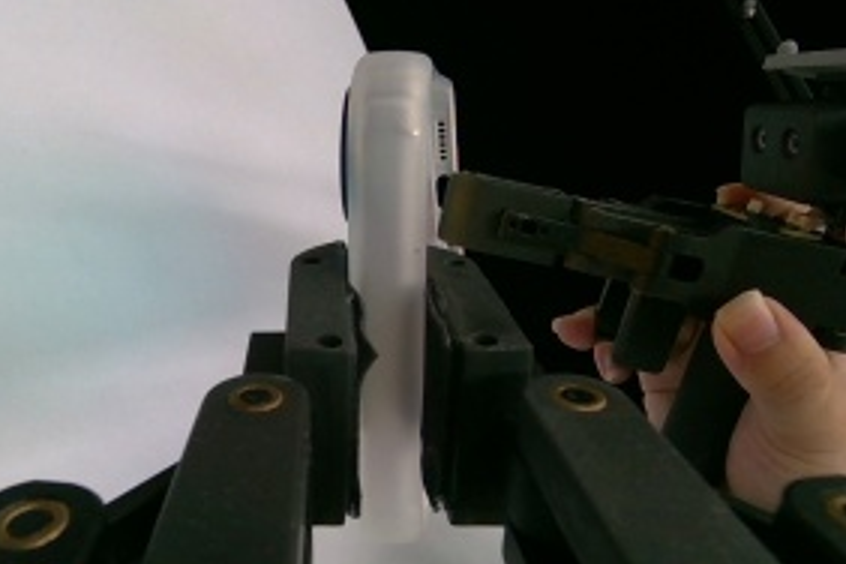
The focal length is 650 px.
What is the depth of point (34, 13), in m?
0.253
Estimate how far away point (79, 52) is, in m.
0.267
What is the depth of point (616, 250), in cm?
21.5
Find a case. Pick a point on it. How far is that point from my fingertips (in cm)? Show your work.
Where the fingertips would meet: at (392, 314), depth ≈ 11.2 cm
Case: at (394, 244), depth ≈ 9.8 cm
Forward = object depth − fingertip depth = 9.8 − 11.2 = -1.4 cm
Right of the fingertips ≈ -0.1 cm
Down from the fingertips ≈ -1.1 cm
Distance = √(forward² + right² + down²) = √((-1.4)² + (-0.1)² + (-1.1)²) = 1.8 cm
